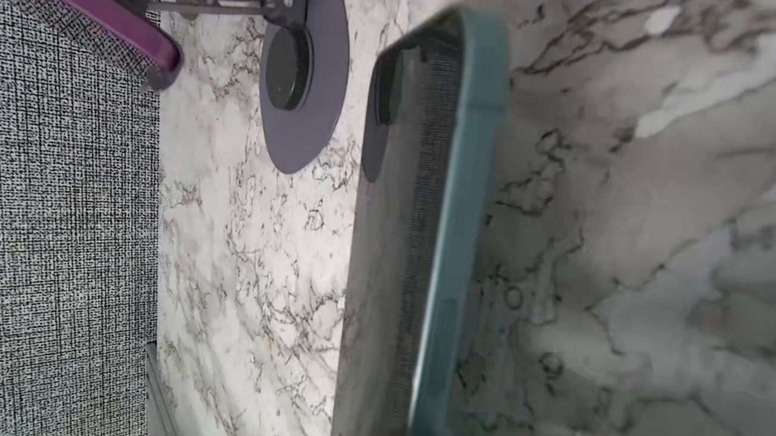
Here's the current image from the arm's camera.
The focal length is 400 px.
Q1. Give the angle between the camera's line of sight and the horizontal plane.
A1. 40 degrees.

